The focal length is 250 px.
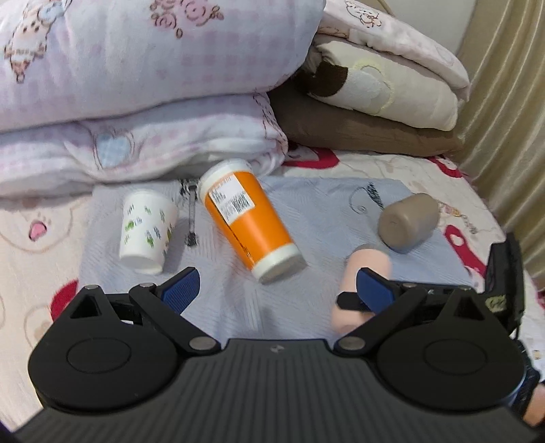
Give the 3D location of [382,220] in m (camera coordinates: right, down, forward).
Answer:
(0.167, 0.014, 0.375)

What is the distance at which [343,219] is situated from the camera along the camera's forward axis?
0.40m

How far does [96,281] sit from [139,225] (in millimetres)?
93

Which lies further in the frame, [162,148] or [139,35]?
[162,148]

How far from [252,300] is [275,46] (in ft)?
1.02

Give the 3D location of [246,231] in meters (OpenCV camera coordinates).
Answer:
(-0.031, 0.022, 0.275)

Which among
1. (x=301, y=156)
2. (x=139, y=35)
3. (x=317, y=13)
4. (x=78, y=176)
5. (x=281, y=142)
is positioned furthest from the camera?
(x=301, y=156)

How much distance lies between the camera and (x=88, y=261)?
25.1cm

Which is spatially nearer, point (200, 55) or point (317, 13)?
point (200, 55)

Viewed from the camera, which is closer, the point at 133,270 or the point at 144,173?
the point at 133,270

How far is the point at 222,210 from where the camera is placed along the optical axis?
28.7 centimetres

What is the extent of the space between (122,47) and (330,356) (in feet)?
1.06

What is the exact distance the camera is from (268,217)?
0.28 meters

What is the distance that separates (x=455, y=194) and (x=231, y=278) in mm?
669

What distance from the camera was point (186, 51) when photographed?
0.772 ft

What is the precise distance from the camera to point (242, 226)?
27.7 centimetres

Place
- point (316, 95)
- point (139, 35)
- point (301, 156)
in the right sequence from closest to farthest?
1. point (139, 35)
2. point (316, 95)
3. point (301, 156)

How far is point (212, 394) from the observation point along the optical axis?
0.04m

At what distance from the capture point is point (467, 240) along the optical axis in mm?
492

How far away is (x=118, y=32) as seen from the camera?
0.615 feet

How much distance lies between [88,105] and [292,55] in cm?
28.0

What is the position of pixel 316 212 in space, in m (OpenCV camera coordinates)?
(0.064, 0.002, 0.397)

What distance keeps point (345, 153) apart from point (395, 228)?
0.27 m
